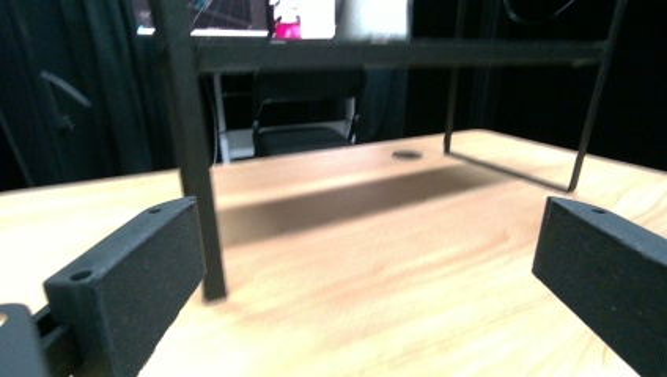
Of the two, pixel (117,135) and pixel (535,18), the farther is pixel (117,135).
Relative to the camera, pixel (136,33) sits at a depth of 168 centimetres.
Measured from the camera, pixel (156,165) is 197 centimetres away.
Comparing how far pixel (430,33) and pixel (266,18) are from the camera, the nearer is pixel (430,33).
